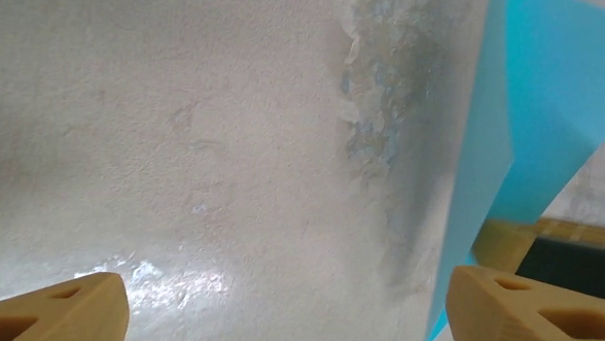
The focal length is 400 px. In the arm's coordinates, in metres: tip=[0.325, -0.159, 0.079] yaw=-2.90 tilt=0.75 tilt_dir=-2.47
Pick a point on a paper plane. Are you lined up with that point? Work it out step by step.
Paper plane: pixel (541, 101)
Going straight down, the gripper lands at: (166, 212)
Gap right in the image ≈ 0.175 m
Gap up in the image ≈ 0.036 m
Image right, in the arm's axes = (cos(yaw), sin(yaw)) = (cos(-2.90), sin(-2.90)) = (-0.971, -0.239)
Image up, in the arm's axes = (-sin(yaw), cos(yaw)) = (0.239, -0.971)
Move = gap right · image right + gap up · image up = 0.175 · (-0.971, -0.239) + 0.036 · (0.239, -0.971) = (-0.161, -0.077) m
New position = tip + move = (0.325, -0.159) + (-0.161, -0.077) = (0.164, -0.236) m
Length of the move = √((-0.161)² + (-0.077)²) = 0.178 m
Lined up (within 0.02 m)? 0.178 ≥ 0.02, so no
